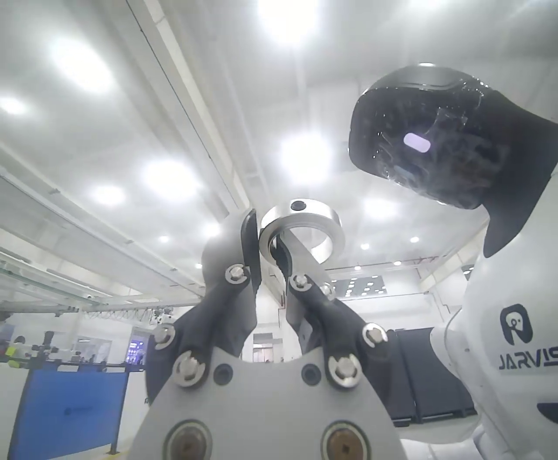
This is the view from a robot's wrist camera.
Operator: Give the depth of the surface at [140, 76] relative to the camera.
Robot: 10.3 ft
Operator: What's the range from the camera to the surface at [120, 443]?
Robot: 8.5 ft
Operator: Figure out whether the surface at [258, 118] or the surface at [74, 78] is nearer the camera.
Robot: the surface at [74, 78]
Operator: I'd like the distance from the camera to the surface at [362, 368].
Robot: 0.2 ft
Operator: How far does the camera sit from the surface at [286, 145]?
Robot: 14.9 ft
